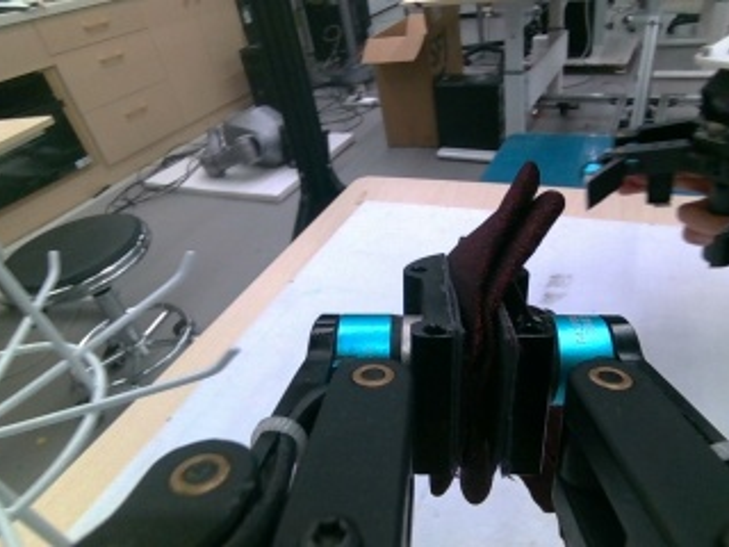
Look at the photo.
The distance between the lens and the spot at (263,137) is 2.377 m.
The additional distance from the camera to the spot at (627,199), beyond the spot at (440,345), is 0.527 m.
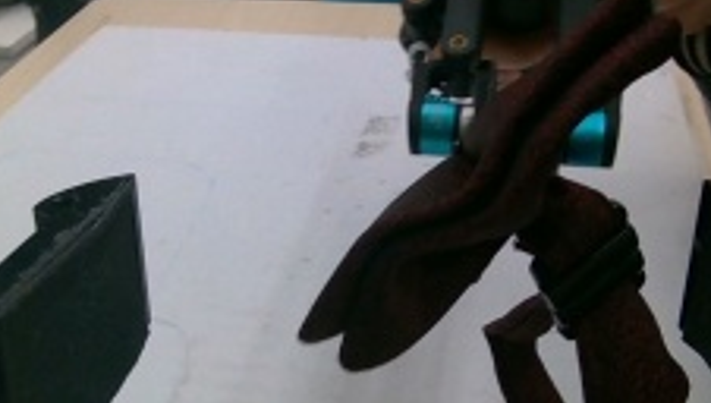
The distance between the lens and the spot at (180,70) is 0.566 m.
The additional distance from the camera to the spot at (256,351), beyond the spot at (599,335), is 0.228 m.
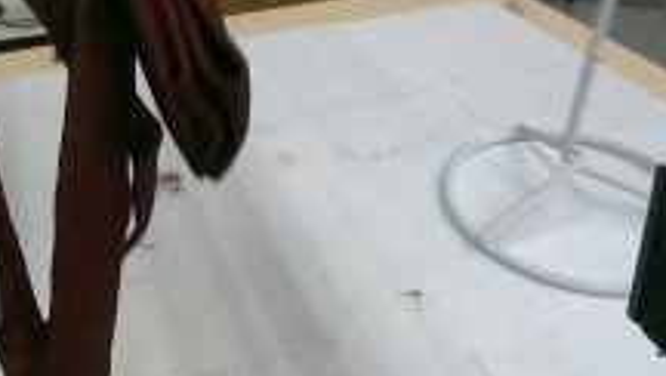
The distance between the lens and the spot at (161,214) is 0.364 m.
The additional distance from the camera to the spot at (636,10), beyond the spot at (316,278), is 2.119 m.
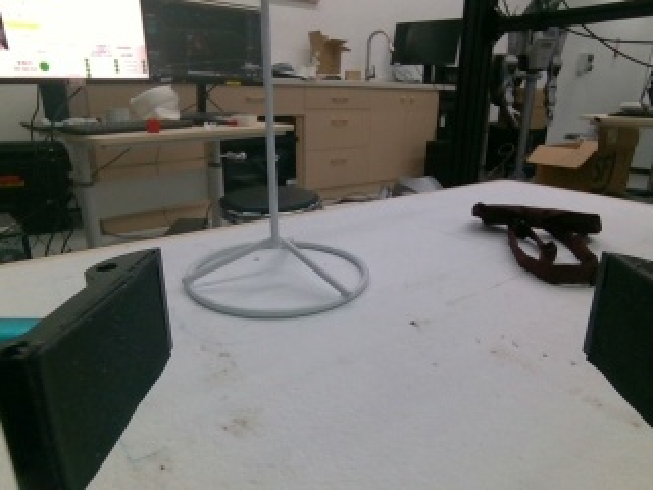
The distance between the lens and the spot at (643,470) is 0.169 m.
